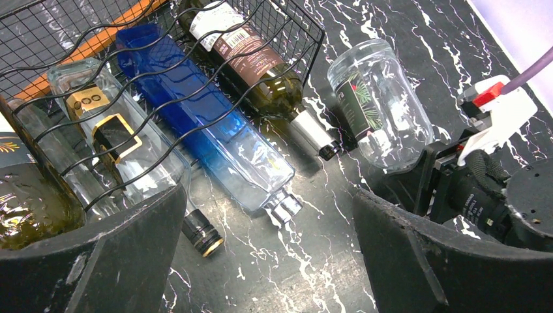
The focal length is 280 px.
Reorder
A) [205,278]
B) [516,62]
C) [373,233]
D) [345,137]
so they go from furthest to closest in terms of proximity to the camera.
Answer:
[516,62]
[345,137]
[205,278]
[373,233]

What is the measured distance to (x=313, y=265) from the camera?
369mm

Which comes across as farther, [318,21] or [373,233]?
[318,21]

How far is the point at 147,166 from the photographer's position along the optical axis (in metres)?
0.30

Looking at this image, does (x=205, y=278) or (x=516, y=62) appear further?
(x=516, y=62)

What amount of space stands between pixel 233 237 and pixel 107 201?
0.16 meters

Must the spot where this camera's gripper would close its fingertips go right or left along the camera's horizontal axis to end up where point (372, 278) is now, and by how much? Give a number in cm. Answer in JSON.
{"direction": "right", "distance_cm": 4.6}

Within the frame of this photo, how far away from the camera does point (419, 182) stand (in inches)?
12.33

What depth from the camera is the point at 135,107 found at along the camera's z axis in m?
0.33

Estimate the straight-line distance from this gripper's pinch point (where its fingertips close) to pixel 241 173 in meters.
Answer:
0.17

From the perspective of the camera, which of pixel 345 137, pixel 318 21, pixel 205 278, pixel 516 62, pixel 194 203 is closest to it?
pixel 205 278

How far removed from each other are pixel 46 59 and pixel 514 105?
0.57 metres

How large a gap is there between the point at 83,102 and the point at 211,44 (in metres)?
0.17

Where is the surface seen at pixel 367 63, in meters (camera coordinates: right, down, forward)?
(0.123, -0.123, 0.361)

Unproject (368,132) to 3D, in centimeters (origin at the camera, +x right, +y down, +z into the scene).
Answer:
(12.3, -3.4, 35.7)

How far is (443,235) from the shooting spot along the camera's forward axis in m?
0.08

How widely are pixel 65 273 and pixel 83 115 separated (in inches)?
11.71

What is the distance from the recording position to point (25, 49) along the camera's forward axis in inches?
15.96

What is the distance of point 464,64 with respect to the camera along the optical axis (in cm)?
50.3

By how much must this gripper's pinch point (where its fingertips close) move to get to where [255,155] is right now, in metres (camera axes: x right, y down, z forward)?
(-0.016, -0.022, 0.178)

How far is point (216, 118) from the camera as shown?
33.2 cm

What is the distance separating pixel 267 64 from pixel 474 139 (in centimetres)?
23.8

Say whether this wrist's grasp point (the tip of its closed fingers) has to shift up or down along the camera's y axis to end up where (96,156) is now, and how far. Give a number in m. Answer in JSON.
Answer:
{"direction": "up", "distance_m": 0.021}

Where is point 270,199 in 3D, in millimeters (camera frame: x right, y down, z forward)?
(-1, 47, 333)

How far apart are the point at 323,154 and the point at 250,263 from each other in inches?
6.57

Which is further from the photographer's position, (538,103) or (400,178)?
(538,103)

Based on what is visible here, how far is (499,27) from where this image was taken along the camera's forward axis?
0.54 metres
